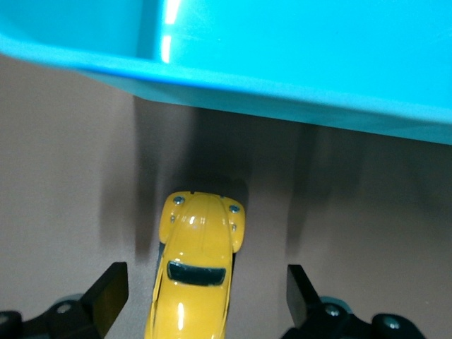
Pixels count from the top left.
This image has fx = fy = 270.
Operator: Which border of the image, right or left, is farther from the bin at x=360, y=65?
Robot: Left
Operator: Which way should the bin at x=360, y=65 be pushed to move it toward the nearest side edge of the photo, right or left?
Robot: Right
